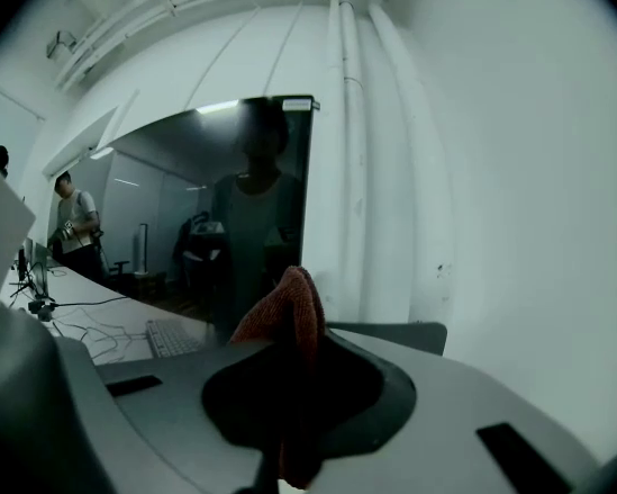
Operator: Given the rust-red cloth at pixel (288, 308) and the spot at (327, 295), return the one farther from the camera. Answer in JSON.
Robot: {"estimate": "spot at (327, 295)"}
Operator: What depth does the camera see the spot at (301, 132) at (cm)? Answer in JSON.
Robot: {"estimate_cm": 10.6}
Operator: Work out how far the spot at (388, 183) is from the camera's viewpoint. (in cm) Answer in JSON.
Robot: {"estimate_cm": 31.9}
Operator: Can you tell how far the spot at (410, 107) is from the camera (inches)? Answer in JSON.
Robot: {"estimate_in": 12.4}
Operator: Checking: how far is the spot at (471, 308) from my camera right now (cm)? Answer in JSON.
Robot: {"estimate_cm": 24.2}
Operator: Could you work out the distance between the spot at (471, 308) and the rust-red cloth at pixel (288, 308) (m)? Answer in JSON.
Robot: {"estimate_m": 0.375}
